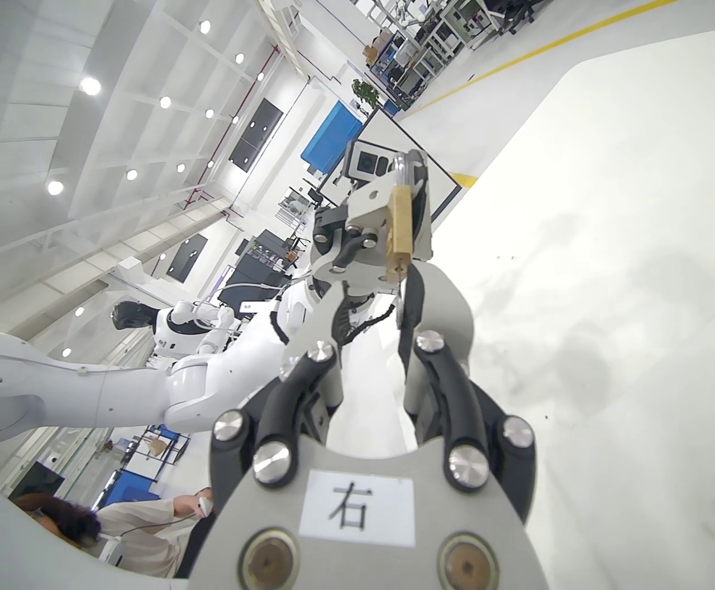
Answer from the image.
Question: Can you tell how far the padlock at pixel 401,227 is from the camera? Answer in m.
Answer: ~0.121 m.

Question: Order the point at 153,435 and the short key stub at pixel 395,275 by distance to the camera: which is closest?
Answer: The short key stub at pixel 395,275.

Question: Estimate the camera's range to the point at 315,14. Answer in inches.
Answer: ~188.1 in.

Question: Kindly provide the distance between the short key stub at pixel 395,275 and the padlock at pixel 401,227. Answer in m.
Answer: ~0.027 m.

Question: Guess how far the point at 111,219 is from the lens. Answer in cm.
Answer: ~417.6 cm.

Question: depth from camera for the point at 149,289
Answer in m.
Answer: ~4.380 m.

